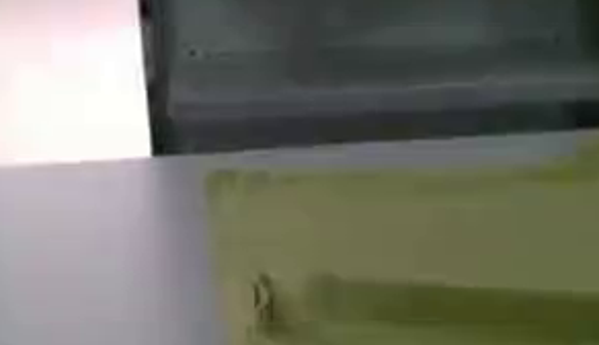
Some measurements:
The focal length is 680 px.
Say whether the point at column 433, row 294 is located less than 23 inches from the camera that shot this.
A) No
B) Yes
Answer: B
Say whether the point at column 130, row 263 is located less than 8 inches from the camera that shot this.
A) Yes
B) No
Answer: B
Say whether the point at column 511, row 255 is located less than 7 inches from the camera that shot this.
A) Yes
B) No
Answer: B
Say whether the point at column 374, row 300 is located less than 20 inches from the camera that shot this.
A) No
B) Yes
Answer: B
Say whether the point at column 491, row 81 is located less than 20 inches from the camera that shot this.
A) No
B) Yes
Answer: A
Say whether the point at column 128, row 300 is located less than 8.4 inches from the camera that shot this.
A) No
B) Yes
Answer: A
